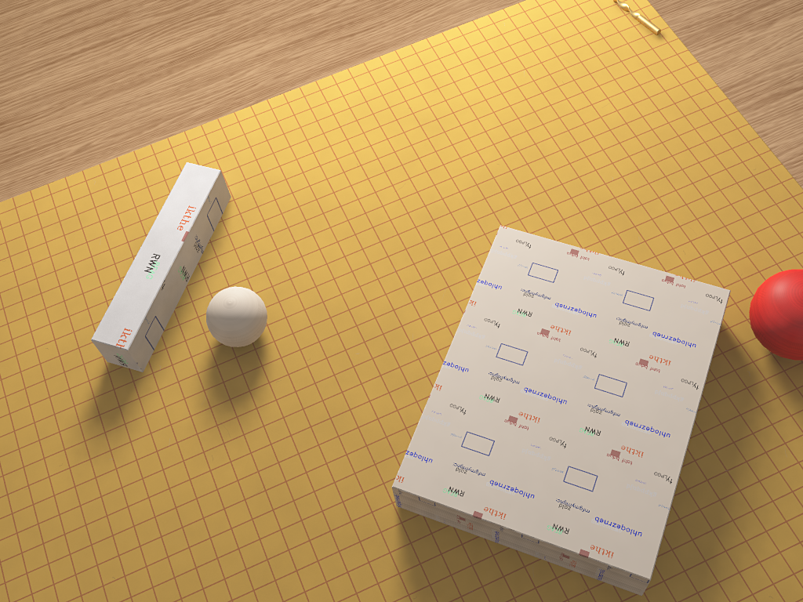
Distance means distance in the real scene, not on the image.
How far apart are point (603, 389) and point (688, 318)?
99 mm

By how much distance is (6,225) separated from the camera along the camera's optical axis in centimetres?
99.3

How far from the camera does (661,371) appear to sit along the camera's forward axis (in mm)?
807

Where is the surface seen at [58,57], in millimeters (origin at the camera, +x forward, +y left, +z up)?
(2041, 705, 501)

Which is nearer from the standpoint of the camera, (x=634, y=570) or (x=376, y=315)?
(x=634, y=570)

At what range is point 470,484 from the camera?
773 millimetres

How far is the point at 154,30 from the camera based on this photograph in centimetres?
205.9

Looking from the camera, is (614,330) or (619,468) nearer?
(619,468)

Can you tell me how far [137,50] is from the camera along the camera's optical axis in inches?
80.07

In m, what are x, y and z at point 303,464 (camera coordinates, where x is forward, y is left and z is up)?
(0.844, 0.084, -0.139)

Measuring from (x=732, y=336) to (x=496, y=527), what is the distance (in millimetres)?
283

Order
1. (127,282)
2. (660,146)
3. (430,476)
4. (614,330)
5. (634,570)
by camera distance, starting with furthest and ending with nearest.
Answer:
(660,146) → (127,282) → (614,330) → (430,476) → (634,570)

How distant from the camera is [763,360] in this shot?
2.816 ft

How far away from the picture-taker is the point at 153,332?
0.898 meters

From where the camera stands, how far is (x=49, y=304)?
94.3 centimetres

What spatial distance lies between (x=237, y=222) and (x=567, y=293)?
1.098 ft

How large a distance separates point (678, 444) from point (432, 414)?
19.5cm
